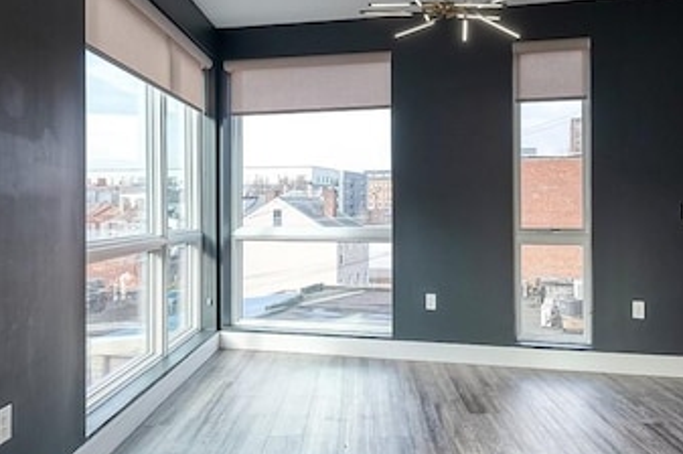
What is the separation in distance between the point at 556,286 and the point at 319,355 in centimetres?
200

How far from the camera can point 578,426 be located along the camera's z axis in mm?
3005

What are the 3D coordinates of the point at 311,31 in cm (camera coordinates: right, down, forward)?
(-23, -166, 457)

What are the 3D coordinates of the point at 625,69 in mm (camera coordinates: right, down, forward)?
(2161, -1191, 3834)

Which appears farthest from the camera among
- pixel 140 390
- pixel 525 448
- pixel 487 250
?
pixel 487 250

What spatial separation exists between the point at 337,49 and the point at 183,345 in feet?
8.67

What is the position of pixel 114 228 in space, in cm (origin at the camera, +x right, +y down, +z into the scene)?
(-132, -1, 342)

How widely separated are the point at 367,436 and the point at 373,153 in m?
2.36

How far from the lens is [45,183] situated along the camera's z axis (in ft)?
7.79

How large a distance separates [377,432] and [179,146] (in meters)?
2.66

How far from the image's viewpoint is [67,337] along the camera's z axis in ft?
8.56

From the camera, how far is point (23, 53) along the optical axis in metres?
2.20

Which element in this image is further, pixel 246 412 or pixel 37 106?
pixel 246 412

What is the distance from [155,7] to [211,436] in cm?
253

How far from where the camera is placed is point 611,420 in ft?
10.1

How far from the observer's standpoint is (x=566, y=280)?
413 centimetres

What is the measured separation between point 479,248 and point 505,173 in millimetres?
629

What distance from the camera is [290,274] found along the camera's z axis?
4.92 metres

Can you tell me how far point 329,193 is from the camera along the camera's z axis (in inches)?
185

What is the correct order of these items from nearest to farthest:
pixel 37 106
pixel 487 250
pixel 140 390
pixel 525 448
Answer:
pixel 37 106 → pixel 525 448 → pixel 140 390 → pixel 487 250

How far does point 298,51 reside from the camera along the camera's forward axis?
15.1 ft

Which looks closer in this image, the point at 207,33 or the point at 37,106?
the point at 37,106

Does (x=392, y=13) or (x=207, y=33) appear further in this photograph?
(x=207, y=33)
